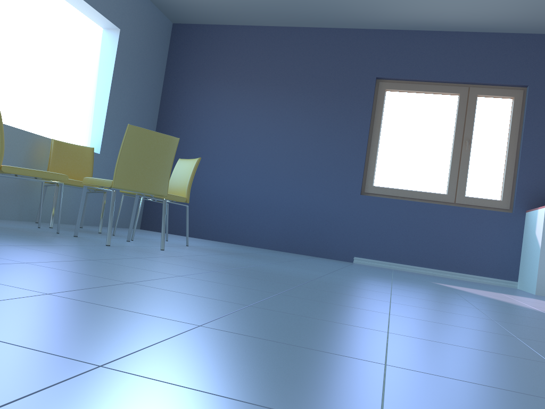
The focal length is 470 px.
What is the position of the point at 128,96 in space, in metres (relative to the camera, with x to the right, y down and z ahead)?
(-1.52, -1.14, 4.98)

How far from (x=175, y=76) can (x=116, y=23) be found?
1.08 metres

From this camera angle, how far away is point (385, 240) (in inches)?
190

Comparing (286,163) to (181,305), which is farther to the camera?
(286,163)

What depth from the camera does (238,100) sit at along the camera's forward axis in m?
5.38

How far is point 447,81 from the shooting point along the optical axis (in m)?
4.84

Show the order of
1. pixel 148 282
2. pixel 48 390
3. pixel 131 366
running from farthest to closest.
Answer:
pixel 148 282 → pixel 131 366 → pixel 48 390

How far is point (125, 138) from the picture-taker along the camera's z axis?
2.69 metres

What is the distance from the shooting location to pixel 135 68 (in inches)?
199

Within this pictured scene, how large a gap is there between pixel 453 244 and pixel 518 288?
70 centimetres

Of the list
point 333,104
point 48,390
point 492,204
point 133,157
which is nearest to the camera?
point 48,390

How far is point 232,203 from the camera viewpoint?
5286mm

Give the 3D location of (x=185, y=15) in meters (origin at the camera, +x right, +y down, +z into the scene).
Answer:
(-1.00, -2.16, 5.41)

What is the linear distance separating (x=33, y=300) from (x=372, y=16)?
4.58 meters

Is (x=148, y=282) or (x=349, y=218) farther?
(x=349, y=218)

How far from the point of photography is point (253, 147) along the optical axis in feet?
17.3

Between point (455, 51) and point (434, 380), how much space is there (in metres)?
4.68

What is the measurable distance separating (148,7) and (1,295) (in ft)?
15.7

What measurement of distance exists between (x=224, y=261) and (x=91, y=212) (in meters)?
2.40

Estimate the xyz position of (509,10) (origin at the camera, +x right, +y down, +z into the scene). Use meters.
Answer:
(2.16, -1.76, 4.29)

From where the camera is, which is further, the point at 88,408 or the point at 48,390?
the point at 48,390

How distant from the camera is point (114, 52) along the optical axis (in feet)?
15.4

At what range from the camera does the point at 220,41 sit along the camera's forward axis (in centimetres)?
550
